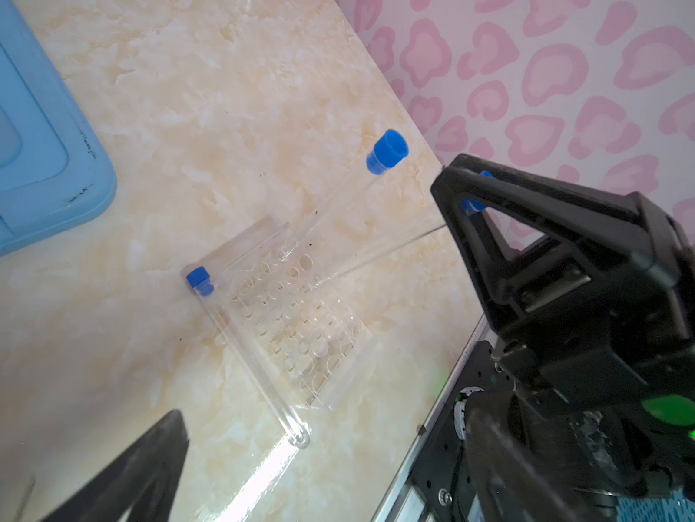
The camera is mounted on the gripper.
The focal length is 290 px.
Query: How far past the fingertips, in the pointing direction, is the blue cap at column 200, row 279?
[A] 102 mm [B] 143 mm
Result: [B]
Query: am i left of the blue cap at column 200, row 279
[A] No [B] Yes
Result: [A]
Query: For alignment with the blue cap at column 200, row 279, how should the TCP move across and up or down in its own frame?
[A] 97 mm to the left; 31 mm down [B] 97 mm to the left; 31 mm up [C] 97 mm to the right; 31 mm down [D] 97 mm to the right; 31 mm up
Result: [A]
